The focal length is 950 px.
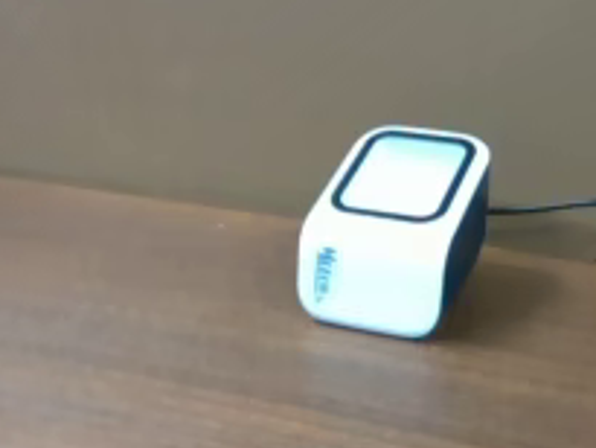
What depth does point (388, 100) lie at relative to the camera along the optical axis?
661mm

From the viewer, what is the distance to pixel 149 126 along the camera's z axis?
30.00 inches

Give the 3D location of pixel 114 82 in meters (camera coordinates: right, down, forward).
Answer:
(-0.137, -0.108, 0.762)

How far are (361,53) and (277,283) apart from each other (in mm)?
173

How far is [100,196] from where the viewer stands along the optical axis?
77.6 centimetres

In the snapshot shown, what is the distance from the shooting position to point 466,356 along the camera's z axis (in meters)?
0.51

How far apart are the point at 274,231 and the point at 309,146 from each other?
0.07 m

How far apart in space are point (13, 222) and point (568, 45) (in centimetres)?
42.0

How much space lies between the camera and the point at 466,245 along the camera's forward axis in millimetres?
546

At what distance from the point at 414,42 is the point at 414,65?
1.6 cm

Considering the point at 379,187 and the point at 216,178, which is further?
the point at 216,178

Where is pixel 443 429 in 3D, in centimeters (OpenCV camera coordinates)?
(7.1, 9.9, 44.8)

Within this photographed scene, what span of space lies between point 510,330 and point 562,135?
0.15 meters

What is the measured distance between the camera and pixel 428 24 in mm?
628

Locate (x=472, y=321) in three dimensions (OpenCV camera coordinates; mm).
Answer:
(104, 57, 547)

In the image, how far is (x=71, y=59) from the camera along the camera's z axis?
0.77m

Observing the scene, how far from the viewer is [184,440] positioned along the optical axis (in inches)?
17.95

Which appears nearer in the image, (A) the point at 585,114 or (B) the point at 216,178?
(A) the point at 585,114

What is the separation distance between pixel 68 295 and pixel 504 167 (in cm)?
29.6

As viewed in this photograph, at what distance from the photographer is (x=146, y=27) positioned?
2.401 feet
